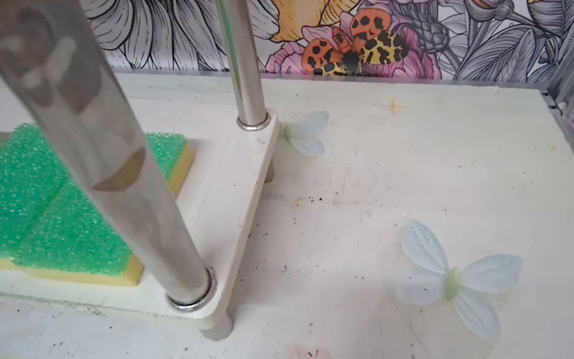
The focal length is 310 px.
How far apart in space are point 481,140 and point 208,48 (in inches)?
15.96

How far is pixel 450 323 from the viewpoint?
0.227 metres

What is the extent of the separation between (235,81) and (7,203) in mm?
177

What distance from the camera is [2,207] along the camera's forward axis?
22.9 cm

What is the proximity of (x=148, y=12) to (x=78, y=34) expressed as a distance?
1.493 ft

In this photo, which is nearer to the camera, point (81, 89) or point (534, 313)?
point (81, 89)

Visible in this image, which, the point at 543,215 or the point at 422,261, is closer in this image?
the point at 422,261

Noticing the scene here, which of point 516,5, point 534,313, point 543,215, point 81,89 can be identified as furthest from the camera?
point 516,5

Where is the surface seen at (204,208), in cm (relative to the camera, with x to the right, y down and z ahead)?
(-6.0, 2.2, 23.9)

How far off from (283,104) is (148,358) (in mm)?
314

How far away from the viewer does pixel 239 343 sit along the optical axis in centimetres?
23.3

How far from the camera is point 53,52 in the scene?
0.305 feet

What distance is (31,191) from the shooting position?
236mm

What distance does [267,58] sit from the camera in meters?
0.511

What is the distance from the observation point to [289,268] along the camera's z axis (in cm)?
27.3

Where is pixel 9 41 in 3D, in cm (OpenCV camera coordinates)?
(-6.4, -2.9, 8.5)

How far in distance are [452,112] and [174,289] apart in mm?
383

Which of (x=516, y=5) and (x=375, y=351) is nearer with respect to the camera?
(x=375, y=351)

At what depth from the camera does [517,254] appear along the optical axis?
26.3cm

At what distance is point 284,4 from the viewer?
45.6 cm

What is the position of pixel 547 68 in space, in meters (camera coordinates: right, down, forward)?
(0.383, -0.151, 0.447)

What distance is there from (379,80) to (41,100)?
461 mm

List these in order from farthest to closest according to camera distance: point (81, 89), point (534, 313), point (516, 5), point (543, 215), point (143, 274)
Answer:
point (516, 5)
point (543, 215)
point (534, 313)
point (143, 274)
point (81, 89)
